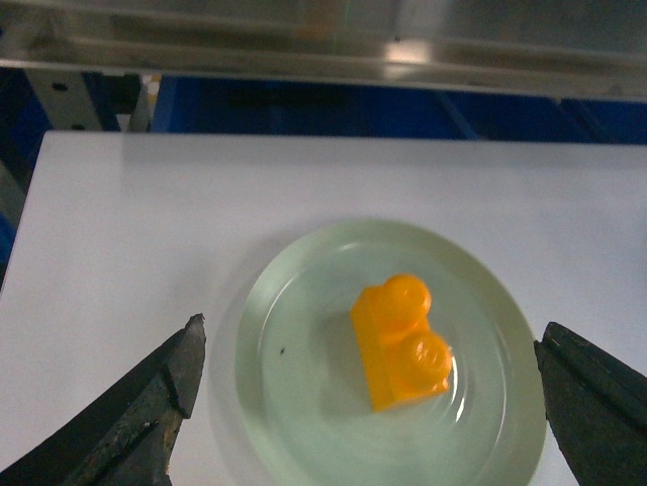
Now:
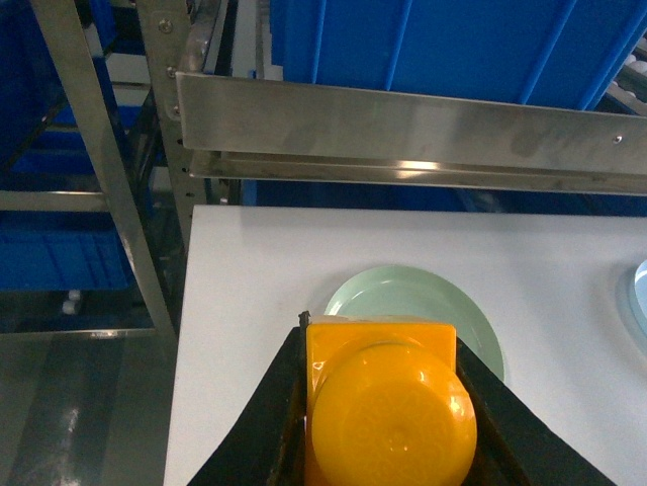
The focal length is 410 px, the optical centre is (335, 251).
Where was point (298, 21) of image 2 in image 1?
out of view
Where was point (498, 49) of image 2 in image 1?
out of view
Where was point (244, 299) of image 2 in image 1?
[114, 280]
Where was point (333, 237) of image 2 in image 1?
[273, 178]
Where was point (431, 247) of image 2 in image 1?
[423, 191]
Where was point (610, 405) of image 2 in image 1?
out of view
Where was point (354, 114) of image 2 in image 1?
out of view
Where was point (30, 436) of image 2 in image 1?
out of view
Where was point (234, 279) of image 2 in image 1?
[101, 248]
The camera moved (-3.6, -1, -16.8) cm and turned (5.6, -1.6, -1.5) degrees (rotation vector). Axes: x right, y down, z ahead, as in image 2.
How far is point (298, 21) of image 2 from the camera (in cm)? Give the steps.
In image 1: out of view, so can't triangulate
Depth by eye ≈ 31.8 cm
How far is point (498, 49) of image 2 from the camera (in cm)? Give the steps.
In image 1: out of view, so can't triangulate
Depth by eye ≈ 34.9 cm
